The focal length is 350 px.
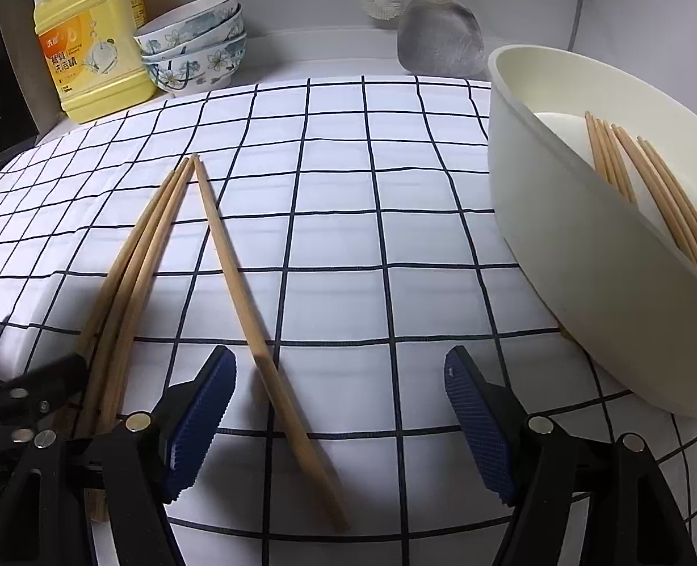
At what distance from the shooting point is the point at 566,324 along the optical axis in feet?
0.436

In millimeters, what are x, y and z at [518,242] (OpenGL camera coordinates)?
(81, 19, -152)

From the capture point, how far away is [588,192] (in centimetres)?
8.8

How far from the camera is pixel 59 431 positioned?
0.352 ft

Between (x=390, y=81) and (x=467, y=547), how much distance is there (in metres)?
0.317

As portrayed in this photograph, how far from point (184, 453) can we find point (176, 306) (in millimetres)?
98

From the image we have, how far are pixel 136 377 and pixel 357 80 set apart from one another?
277 millimetres

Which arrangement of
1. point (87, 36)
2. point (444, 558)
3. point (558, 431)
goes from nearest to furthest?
point (558, 431) < point (444, 558) < point (87, 36)

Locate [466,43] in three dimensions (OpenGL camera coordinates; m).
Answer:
(0.122, 0.241, -0.278)

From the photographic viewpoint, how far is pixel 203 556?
0.087 metres

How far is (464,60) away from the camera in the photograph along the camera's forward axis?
0.959 ft

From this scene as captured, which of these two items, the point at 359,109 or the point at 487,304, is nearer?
the point at 487,304

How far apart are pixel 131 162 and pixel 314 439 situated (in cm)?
25.2

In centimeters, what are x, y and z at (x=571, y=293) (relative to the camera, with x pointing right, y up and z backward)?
(9.0, -0.5, -12.0)

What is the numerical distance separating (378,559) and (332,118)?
0.273 m

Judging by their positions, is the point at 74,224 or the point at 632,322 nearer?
the point at 632,322

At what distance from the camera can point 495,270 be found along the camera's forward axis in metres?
0.163

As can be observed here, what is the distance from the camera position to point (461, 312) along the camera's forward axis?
15.0 cm

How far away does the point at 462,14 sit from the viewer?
0.262 m

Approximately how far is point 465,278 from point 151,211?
7.40 inches

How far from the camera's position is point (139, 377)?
0.129 meters

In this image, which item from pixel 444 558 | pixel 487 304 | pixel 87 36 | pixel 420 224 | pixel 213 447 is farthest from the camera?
pixel 87 36

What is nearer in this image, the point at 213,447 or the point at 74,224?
the point at 213,447
